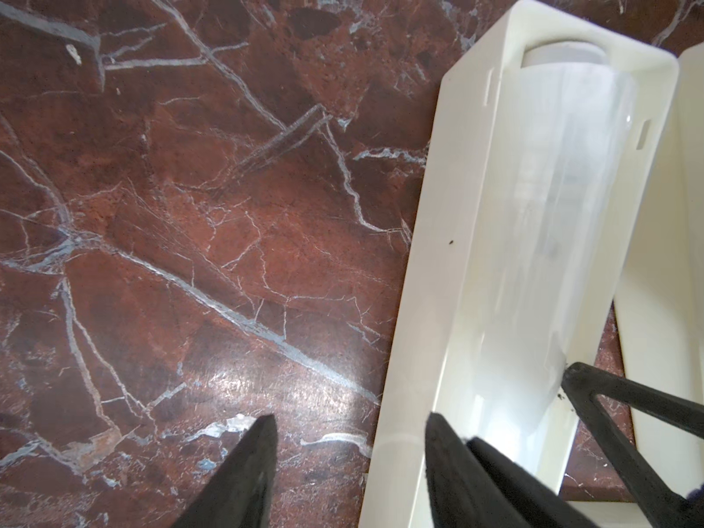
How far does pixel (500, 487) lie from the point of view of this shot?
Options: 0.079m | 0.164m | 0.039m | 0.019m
0.079m
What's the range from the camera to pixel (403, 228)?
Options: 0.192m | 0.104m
0.192m
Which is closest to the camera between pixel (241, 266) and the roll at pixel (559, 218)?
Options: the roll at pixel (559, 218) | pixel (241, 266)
the roll at pixel (559, 218)
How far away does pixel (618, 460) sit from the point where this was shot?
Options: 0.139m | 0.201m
0.139m
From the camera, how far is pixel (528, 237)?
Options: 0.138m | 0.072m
0.138m
